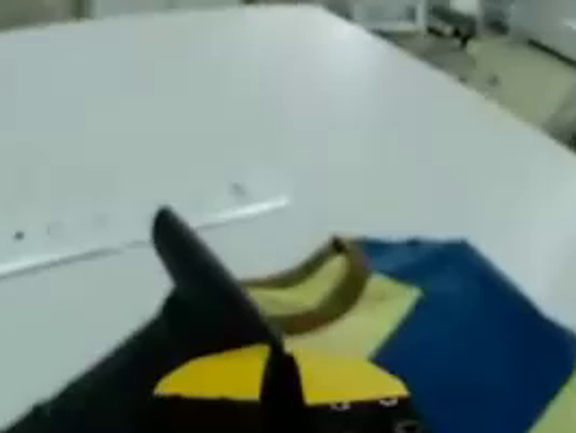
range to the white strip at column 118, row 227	0.354 metres
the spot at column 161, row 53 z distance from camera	0.654 metres
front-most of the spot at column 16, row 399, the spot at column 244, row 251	the spot at column 16, row 399
